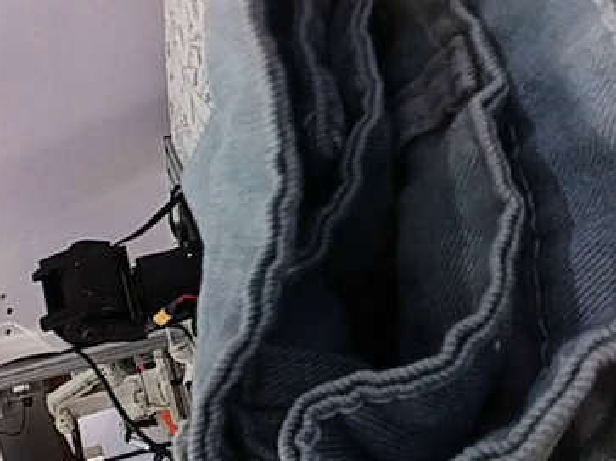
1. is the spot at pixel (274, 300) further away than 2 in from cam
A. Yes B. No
A. Yes
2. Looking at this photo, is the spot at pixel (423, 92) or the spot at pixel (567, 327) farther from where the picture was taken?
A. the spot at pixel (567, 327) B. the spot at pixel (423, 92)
B. the spot at pixel (423, 92)
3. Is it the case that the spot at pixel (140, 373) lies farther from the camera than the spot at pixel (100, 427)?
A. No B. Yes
A. No
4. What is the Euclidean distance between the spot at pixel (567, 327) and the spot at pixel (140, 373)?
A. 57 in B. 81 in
A. 57 in
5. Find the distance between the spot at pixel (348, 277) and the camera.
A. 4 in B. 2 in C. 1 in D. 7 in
A. 4 in
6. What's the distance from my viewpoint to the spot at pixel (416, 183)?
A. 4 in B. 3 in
A. 4 in
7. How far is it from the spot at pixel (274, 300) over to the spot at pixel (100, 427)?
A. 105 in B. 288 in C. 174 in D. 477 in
C. 174 in
